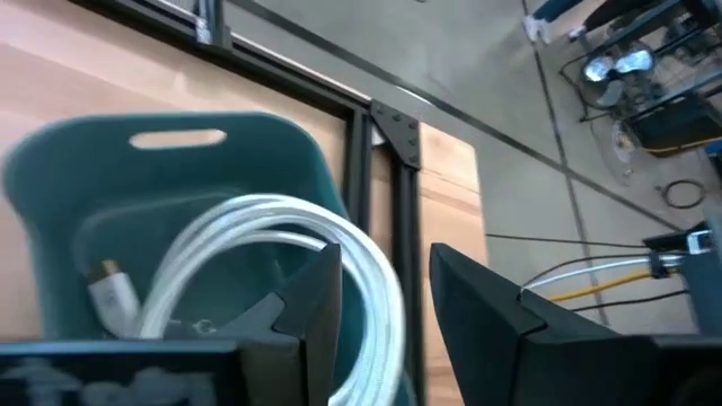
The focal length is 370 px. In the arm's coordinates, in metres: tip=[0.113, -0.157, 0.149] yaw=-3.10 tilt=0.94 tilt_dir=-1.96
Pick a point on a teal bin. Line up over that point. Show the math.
Teal bin: at (106, 195)
Spot straight below the gripper: (250, 329)
Gap right in the image: about -0.096 m
Gap up in the image: about 0.065 m
Image right, in the arm's axes = (cos(yaw), sin(yaw)) = (cos(-3.10), sin(-3.10)) = (-0.999, -0.042)
Image up, in the arm's axes = (-sin(yaw), cos(yaw)) = (0.042, -0.999)
Move = gap right * image right + gap up * image up = -0.096 * (-0.999, -0.042) + 0.065 * (0.042, -0.999) = (0.099, -0.061) m
Target = tip + move = (0.113, -0.157) + (0.099, -0.061) = (0.212, -0.218) m
Length of the move = sqrt(0.099^2 + (-0.061)^2) = 0.116 m
Lined up before the move (within 0.02 m)? 0.116 >= 0.02, so no
